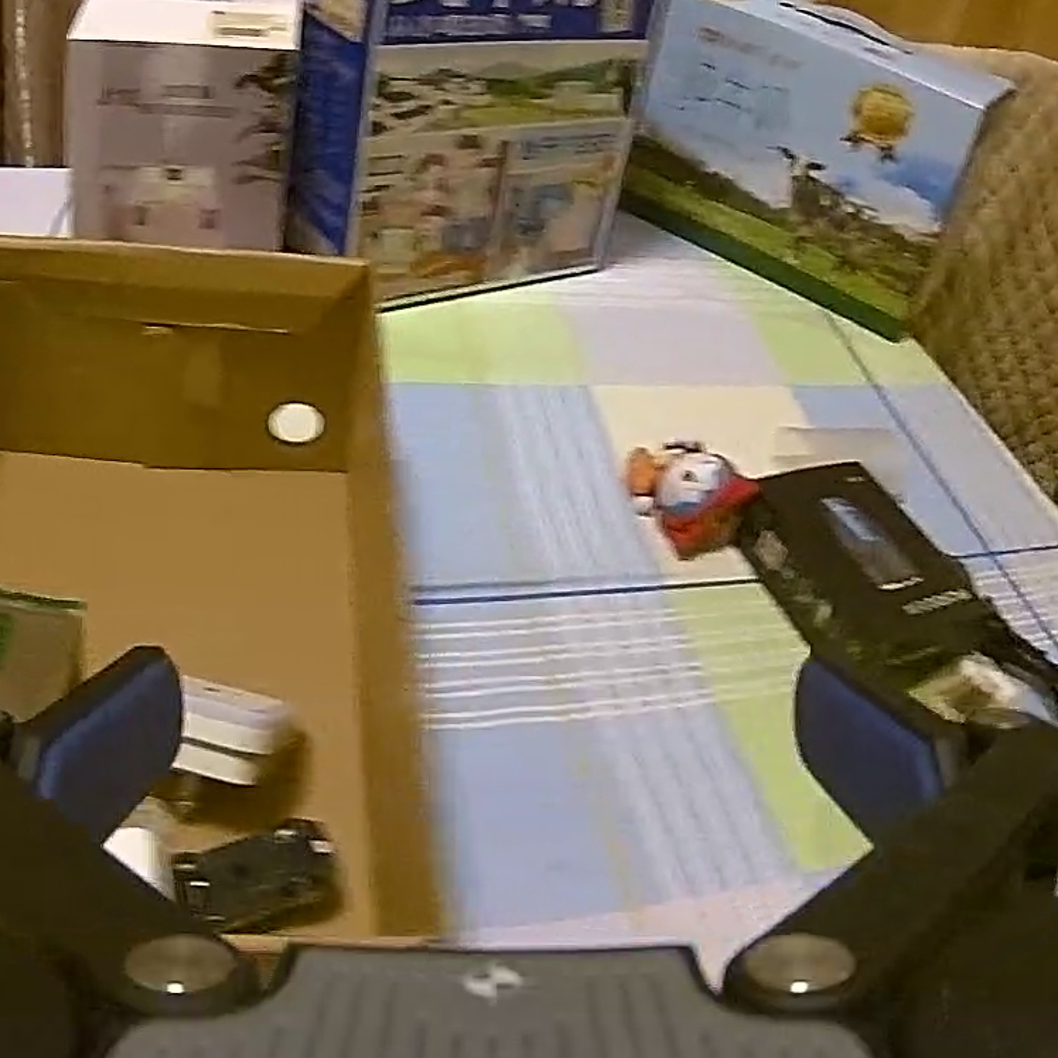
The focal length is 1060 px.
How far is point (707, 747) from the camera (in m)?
0.450
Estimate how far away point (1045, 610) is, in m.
0.557
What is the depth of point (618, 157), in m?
0.733
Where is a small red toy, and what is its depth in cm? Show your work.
Location: (688, 488)
Edge pixels: (631, 451), (734, 533)
Apparent span = sqrt((734 - 631)^2 + (533 - 451)^2) = 132 px
Actual span ≈ 7.4 cm
Distance = focal length * actual span / apparent span = 1060 * 7.4 / 132 = 59.4 cm
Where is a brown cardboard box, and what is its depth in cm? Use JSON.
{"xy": [51, 419], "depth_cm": 51.2}
